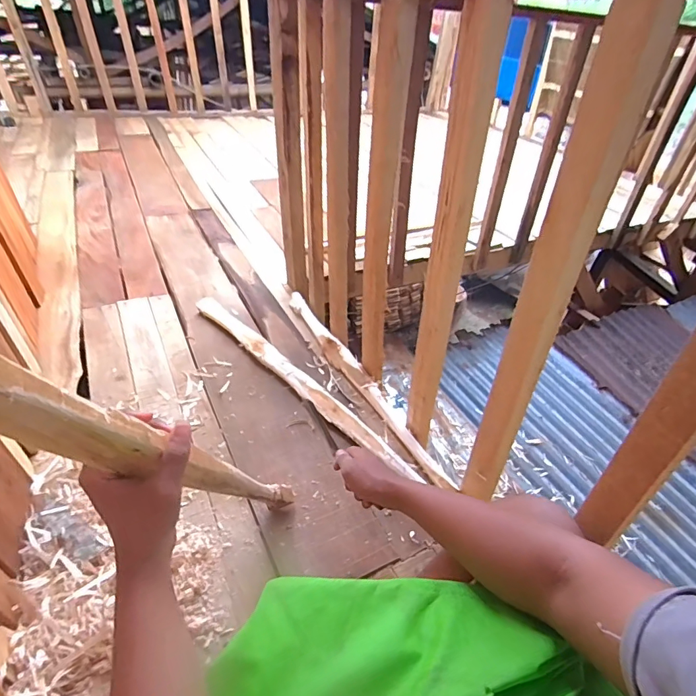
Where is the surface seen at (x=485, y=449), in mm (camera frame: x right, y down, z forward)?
(231, 173, 710)

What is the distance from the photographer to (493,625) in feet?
1.331

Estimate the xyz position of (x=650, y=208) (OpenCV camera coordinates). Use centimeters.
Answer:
(142.2, -64.2, 207.0)

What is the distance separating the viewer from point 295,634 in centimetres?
40.4

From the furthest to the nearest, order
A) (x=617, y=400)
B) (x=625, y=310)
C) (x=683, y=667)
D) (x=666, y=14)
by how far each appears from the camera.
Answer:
(x=625, y=310) > (x=617, y=400) > (x=666, y=14) > (x=683, y=667)

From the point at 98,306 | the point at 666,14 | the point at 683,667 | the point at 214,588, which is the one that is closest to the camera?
the point at 683,667

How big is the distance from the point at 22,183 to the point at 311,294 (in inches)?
65.85

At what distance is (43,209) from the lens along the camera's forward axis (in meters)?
1.870

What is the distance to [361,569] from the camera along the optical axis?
0.703m

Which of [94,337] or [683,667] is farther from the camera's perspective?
[94,337]

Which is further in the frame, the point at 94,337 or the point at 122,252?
the point at 122,252

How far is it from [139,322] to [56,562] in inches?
29.42

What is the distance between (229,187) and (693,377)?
2225 mm

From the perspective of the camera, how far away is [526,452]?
4.956 ft

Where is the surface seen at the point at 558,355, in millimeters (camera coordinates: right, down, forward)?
(934, 42, 1904)

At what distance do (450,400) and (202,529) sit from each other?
110.6cm

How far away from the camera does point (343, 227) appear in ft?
3.608

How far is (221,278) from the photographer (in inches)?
60.08

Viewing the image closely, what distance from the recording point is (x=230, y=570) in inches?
27.59

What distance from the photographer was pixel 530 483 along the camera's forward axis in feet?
4.691

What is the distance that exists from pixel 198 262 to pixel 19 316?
1.985ft

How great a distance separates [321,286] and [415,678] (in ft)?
3.341
